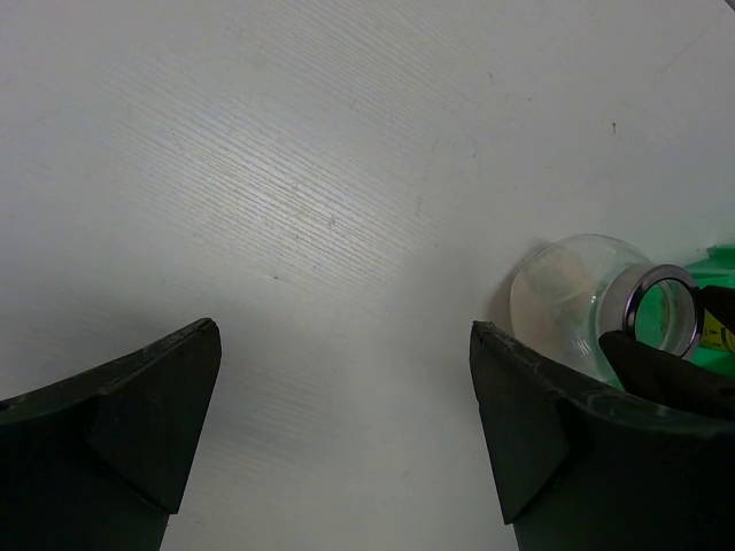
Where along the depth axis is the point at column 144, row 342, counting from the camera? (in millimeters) about 263 mm
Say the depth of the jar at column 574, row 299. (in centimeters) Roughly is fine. about 28 cm
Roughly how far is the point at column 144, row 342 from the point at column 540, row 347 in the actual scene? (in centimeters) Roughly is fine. about 25 cm
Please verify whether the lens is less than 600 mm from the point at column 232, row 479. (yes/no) yes
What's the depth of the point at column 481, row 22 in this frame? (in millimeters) about 325 mm
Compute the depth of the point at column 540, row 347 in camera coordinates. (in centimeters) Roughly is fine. about 31 cm
